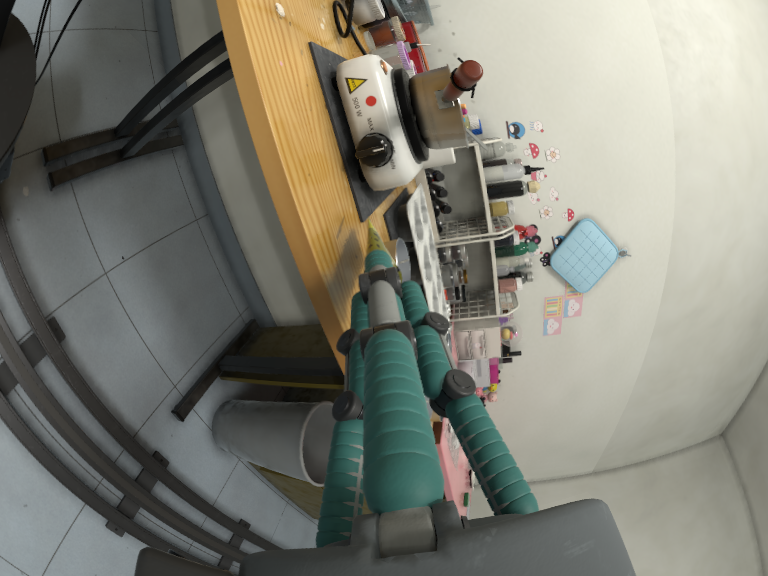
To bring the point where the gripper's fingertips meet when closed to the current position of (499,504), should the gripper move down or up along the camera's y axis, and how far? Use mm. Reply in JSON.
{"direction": "down", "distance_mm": 69}

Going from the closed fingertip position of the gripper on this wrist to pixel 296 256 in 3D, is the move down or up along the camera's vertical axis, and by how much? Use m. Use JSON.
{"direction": "up", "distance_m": 0.026}

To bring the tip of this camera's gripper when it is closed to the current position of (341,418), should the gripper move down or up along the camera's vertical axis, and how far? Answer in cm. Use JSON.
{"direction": "down", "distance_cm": 5.0}

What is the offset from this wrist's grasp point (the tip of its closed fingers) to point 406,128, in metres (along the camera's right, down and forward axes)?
(0.021, -0.161, 0.091)

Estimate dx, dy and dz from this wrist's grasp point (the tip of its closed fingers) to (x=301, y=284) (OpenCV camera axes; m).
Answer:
(-0.280, -0.016, 0.818)

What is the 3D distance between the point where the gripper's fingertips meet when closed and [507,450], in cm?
10.9

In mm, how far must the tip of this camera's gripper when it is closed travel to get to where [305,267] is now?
68

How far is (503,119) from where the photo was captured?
608 millimetres

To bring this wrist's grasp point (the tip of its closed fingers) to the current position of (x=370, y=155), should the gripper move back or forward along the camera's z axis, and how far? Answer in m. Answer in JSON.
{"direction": "forward", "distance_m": 0.066}

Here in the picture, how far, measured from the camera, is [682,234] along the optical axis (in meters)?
0.587

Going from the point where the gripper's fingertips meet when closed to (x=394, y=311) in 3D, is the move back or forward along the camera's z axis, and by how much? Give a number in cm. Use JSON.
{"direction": "back", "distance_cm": 6.2}

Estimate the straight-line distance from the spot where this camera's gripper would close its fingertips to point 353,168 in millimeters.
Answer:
159

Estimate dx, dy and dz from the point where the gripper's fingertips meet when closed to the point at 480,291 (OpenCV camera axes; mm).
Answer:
(279, 6, 667)

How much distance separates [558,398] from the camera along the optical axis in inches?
39.52

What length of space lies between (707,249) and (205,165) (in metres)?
1.705

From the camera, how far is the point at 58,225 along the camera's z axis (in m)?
0.408

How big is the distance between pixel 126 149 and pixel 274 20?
0.724 m

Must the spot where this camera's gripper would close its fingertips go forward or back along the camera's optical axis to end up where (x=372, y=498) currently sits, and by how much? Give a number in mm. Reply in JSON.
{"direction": "back", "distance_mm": 132}

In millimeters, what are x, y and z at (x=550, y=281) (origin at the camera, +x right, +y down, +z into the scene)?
(485, -19, 786)

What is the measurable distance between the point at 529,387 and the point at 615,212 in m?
0.694
